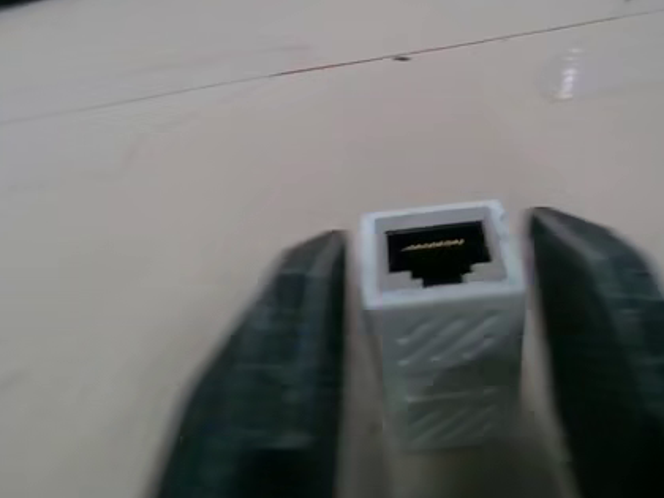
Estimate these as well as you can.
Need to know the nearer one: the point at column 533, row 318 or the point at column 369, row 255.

point at column 369, row 255

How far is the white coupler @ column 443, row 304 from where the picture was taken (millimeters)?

82

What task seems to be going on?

A gripper seems to be grasping a small network coupler on a pale surface.

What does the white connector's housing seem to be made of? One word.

Plastic

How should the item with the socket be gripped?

Gently, by its opposite sides.

